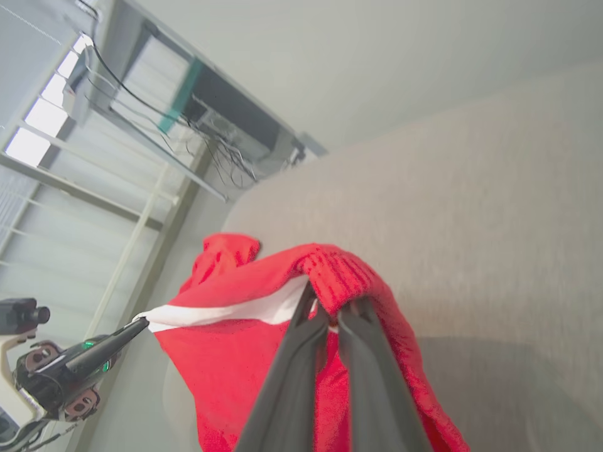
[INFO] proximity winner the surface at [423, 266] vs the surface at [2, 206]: surface at [423, 266]
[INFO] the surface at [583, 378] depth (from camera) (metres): 0.150
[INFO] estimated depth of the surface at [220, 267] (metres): 0.496
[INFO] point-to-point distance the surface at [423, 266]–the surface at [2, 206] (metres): 1.932
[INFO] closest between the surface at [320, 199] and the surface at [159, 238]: surface at [320, 199]
